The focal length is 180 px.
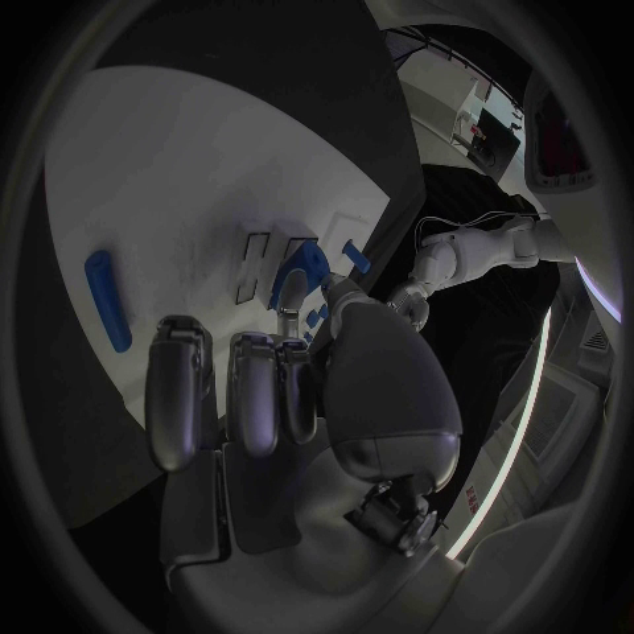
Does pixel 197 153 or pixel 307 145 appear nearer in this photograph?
pixel 197 153

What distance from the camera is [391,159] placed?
0.203 metres

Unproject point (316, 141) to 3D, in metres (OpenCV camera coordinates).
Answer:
(0.003, -0.109, 0.113)

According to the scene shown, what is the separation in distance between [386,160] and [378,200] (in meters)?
0.059

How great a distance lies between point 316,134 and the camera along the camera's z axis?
10.9 centimetres

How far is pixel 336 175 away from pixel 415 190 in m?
0.372

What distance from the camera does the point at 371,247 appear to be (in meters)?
0.379

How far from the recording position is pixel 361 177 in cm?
18.2

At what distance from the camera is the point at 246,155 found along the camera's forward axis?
0.280ft

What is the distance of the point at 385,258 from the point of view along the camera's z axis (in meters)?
0.549

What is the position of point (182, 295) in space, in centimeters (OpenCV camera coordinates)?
(-9.2, -1.2, 10.6)

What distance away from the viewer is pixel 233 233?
0.112 metres

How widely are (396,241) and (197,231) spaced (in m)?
0.597

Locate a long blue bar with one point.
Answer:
[108,299]

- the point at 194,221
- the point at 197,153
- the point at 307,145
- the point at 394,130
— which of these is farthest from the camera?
the point at 394,130

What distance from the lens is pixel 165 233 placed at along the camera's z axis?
75 mm

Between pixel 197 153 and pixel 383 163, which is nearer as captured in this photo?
pixel 197 153
